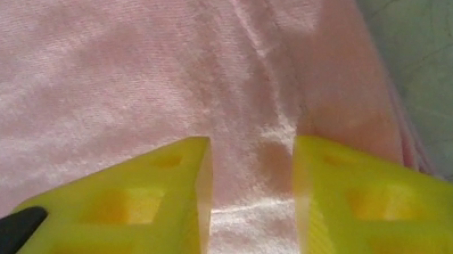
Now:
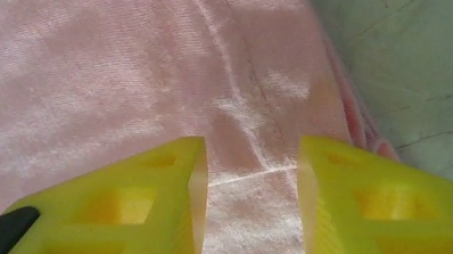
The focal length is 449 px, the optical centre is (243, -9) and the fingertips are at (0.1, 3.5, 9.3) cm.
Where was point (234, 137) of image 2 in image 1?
[279, 163]
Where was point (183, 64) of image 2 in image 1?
[226, 86]
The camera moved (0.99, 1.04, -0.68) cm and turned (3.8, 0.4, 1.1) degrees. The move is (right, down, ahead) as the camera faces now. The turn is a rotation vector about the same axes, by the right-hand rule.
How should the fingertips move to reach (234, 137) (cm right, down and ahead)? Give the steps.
In image 1: (279, 163)
Lens distortion: small
Without the rotation = (279, 163) rotated by (-3.8, -0.4, -1.1) degrees = (280, 197)
Disparity in y = 197 − 137 = 60 px
Pixels from centre = 197 − (-9) = 206 px
Depth = (focal length × move down − pixels from centre × move ahead) / disparity = (449 × 1.04 − 206 × (-0.68)) / 60 = (466.96 − (-140.08)) / 60 = 607.04 / 60 = 10.1 cm
Right of the camera = (x − centre x) × depth / focal length = (234 − 243) × 10.1 / 449 = -0.2 cm
Down from the camera = (y − centre y) × depth / focal length = (137 − (-9)) × 10.1 / 449 = 3.3 cm
Offset = (right, down, depth) − fingertips = (-0.2, 3.3, 10.1) − (0.1, 3.5, 9.3) = (-0.3, -0.2, 0.8) cm
Between the fingers? maybe
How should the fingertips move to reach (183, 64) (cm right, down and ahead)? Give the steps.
In image 1: (226, 86)
Lens distortion: small
Without the rotation = (226, 86) rotated by (-3.8, -0.4, -1.1) degrees = (225, 118)
Disparity in y = 118 − 64 = 54 px
Pixels from centre = 118 − (-9) = 127 px
Depth = (focal length × move down − pixels from centre × move ahead) / disparity = (449 × 1.04 − 127 × (-0.68)) / 54 = (466.96 − (-86.36)) / 54 = 553.32 / 54 = 10.2 cm
Right of the camera = (x − centre x) × depth / focal length = (183 − 243) × 10.2 / 449 = -1.4 cm
Down from the camera = (y − centre y) × depth / focal length = (64 − (-9)) × 10.2 / 449 = 1.7 cm
Offset = (right, down, depth) − fingertips = (-1.4, 1.7, 10.2) − (0.1, 3.5, 9.3) = (-1.5, -1.8, 0.9) cm
Between the fingers? no
